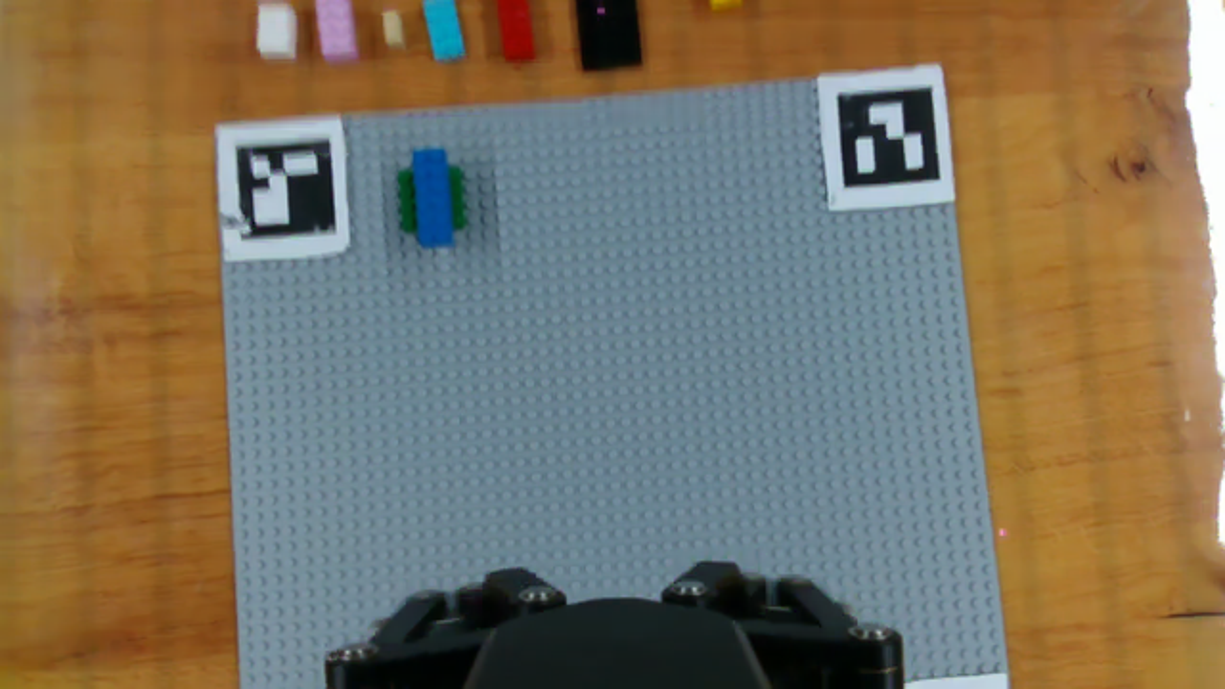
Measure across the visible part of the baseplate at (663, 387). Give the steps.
True size ≈ 38.0 cm
Edge pixels: (230, 407), (970, 374)
Size in pixels = √((970 − 230)² + (407 − 374)²) = 741 px
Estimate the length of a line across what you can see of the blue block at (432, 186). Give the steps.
True size ≈ 4.9 cm
Edge pixels: (429, 149), (437, 246)
Size in pixels = √((437 − 429)² + (246 − 149)²) = 97 px
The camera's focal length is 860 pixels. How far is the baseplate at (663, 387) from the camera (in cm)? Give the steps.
Distance = focal length × true size ÷ size in pixels = 860 × 38.0 ÷ 741 = 44.1 cm
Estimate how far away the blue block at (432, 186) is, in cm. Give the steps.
Distance = focal length × true size ÷ size in pixels = 860 × 4.9 ÷ 97 = 43.4 cm
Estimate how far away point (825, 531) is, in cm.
43.6
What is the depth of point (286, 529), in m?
0.441
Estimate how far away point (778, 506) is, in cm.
43.8
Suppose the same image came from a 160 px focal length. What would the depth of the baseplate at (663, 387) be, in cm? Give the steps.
Distance = focal length × true size ÷ size in pixels = 160 × 38.0 ÷ 741 = 8.2 cm
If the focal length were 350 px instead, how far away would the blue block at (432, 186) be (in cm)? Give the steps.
Distance = focal length × true size ÷ size in pixels = 350 × 4.9 ÷ 97 = 17.7 cm
